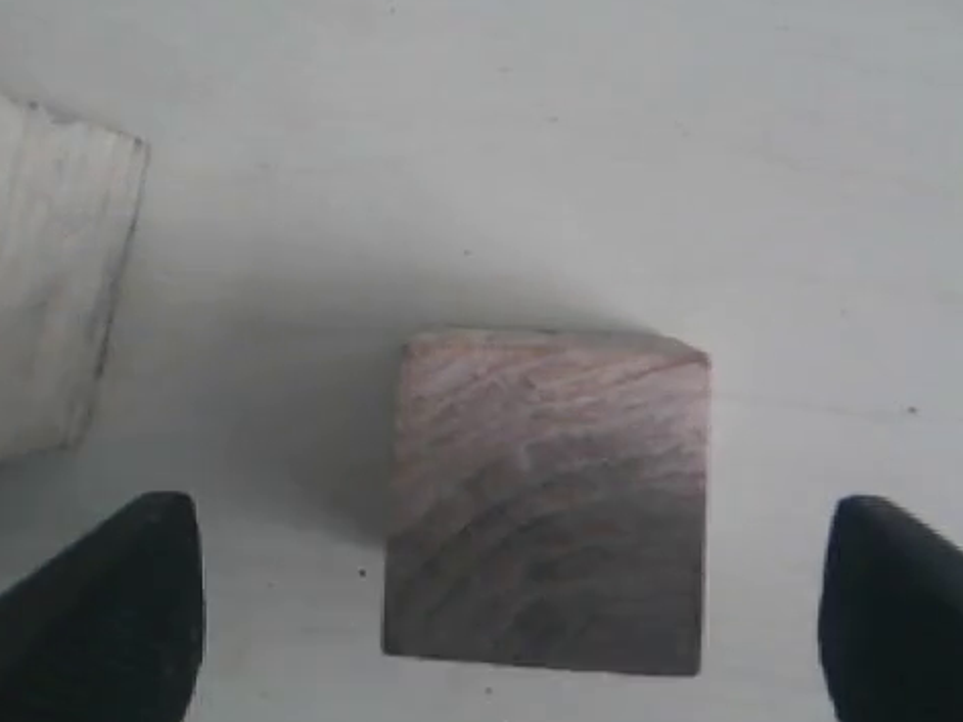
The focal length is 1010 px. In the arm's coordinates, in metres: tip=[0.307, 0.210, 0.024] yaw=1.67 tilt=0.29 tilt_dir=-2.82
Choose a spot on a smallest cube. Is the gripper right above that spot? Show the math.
Smallest cube: pixel (548, 500)
Where the gripper would land: (523, 572)
Gap right in the picture ≈ 0.003 m
Gap up in the picture ≈ 0.009 m
Picture right, in the arm's axes = (cos(yaw), sin(yaw)) = (cos(1.67), sin(1.67)) = (-0.099, 0.995)
Picture up, in the arm's axes = (-sin(yaw), cos(yaw)) = (-0.995, -0.099)
Move = gap right · picture right + gap up · picture up = 0.003 · (-0.099, 0.995) + 0.009 · (-0.995, -0.099) = (-0.009, 0.002) m
New position = tip + move = (0.307, 0.210) + (-0.009, 0.002) = (0.298, 0.212) m
Length of the move = √((-0.009)² + 0.002²) = 0.009 m
Lined up (within 0.02 m)? 0.009 < 0.02, so yes
